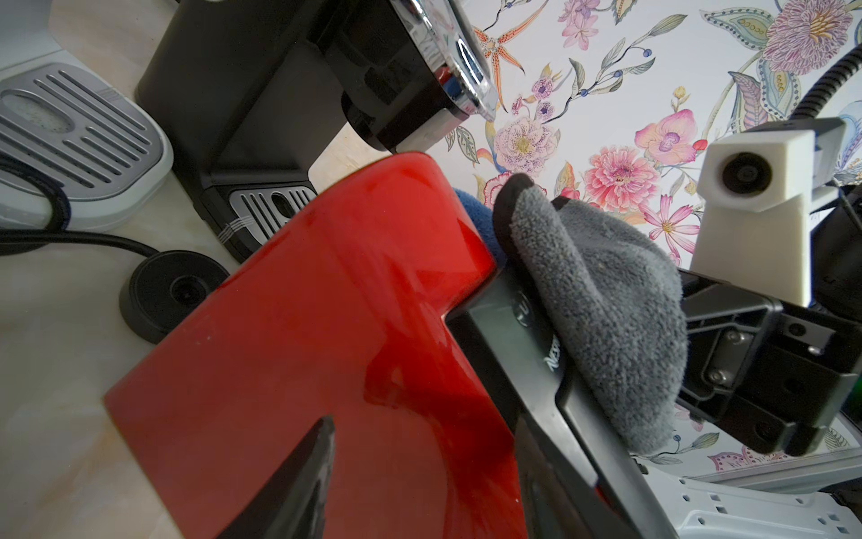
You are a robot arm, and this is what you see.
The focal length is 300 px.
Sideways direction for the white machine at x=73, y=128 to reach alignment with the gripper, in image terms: right.
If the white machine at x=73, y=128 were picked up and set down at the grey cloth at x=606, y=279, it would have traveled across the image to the right.
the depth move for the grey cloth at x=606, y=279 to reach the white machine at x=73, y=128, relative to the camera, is farther
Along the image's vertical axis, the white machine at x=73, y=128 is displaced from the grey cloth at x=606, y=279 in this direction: up.
